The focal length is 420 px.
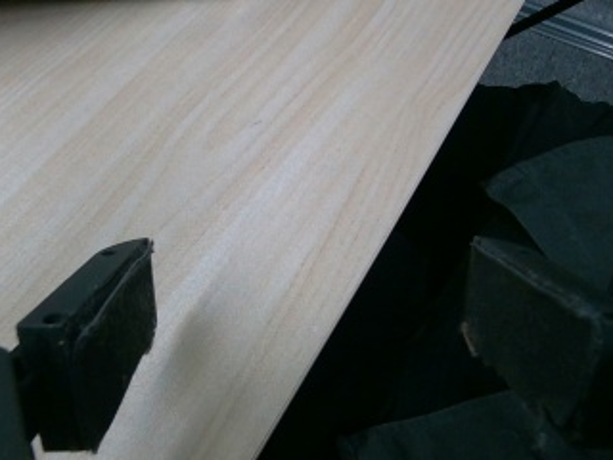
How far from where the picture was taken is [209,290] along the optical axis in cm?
12.2

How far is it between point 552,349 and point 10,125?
17.3 cm

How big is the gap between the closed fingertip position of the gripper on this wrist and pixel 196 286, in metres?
0.04

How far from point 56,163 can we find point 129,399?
0.08 m

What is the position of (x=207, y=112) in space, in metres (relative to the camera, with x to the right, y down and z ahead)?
(-0.036, -0.043, 0.148)

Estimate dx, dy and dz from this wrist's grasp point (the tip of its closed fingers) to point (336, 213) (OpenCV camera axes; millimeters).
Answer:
(8, -13, 20)

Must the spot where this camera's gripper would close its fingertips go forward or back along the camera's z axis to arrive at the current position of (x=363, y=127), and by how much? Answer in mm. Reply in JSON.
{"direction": "forward", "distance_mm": 35}

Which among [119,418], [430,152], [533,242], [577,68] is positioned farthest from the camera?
[577,68]

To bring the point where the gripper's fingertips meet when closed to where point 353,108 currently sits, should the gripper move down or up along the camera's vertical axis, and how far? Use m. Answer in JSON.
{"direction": "up", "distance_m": 0.052}

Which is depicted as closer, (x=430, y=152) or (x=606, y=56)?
(x=430, y=152)

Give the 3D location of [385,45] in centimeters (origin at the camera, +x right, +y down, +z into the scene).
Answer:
(3.1, -7.3, 16.6)

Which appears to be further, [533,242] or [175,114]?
[533,242]

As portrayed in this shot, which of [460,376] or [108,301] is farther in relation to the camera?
[460,376]

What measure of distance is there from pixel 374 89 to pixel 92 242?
0.11 m

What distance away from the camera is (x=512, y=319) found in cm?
8.3

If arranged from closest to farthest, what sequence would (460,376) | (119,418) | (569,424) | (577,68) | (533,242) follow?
(569,424) → (119,418) → (460,376) → (533,242) → (577,68)

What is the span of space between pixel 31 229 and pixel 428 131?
13.7 cm

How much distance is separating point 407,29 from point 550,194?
0.18 metres

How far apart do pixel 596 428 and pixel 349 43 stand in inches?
5.76

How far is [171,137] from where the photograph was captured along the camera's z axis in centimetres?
14.3

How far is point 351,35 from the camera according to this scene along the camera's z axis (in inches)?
6.58

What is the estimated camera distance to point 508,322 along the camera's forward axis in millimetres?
83

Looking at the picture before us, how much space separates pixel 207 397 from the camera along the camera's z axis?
0.11 metres

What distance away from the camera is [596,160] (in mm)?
302

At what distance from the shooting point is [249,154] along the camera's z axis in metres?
0.14

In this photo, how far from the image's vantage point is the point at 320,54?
0.16 meters

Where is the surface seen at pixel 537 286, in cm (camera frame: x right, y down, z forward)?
(4.0, 1.0, 7.6)
